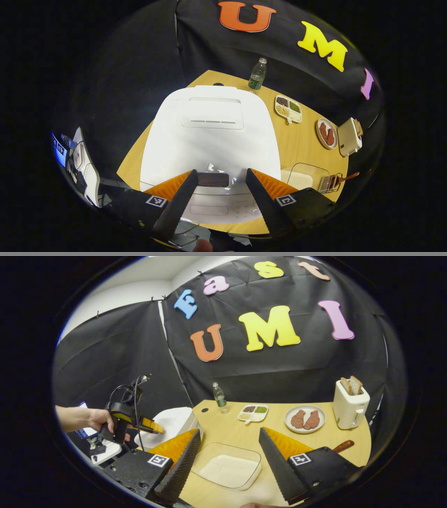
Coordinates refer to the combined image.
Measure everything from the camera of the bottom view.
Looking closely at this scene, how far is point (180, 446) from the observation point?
0.318 ft

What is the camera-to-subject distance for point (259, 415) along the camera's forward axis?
0.583 metres

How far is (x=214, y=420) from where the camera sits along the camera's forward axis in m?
0.669

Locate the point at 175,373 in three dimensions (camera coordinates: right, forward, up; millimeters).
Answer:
(-441, 1031, 89)

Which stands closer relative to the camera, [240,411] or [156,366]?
[240,411]

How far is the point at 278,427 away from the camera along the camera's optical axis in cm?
46.0

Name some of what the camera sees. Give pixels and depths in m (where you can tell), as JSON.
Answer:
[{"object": "toaster", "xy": [350, 404]}, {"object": "wooden table", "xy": [225, 426], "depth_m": 0.590}, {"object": "rice dish", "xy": [227, 470], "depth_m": 0.299}]

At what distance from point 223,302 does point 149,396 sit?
120.3 centimetres

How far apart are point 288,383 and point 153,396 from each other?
3.991 feet

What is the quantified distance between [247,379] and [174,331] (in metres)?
0.824

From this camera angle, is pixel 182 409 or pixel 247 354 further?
pixel 247 354

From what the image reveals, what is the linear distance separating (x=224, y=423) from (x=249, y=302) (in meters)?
0.895

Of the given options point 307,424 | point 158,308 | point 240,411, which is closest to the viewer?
point 307,424

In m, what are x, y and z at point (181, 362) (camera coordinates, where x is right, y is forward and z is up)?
(-0.390, 1.045, 0.202)

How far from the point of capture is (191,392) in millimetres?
1159

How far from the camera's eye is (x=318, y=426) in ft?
1.122

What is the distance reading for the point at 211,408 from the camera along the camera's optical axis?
33.42 inches

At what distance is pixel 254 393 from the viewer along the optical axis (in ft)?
2.727
